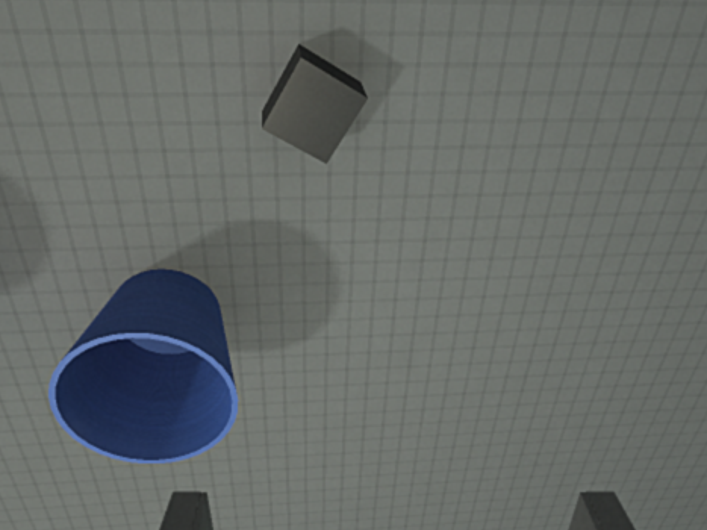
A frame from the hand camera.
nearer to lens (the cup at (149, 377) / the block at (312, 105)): The block
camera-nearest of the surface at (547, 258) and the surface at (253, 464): The surface at (547, 258)
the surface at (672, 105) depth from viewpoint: 0.320 m
